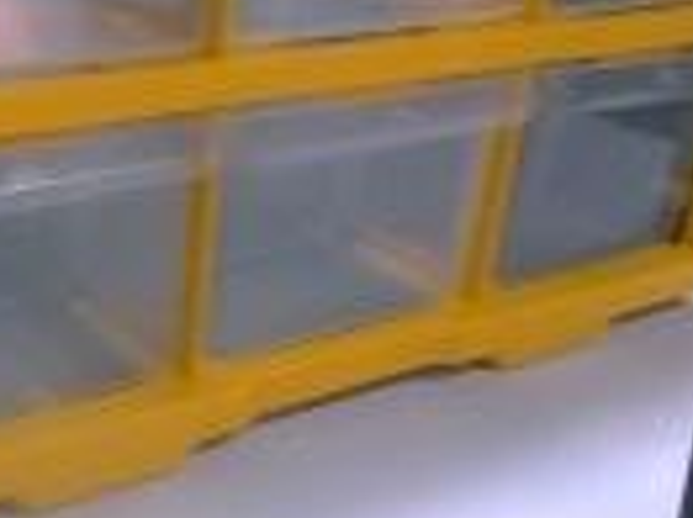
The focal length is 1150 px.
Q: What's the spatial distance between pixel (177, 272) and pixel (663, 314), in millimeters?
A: 240 mm.
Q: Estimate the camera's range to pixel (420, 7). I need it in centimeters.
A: 35.9 cm.
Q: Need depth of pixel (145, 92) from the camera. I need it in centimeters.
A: 29.3 cm.
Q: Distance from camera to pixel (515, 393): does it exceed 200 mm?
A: Yes.
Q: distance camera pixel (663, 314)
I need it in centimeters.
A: 50.1 cm.
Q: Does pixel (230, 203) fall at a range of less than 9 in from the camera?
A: No.
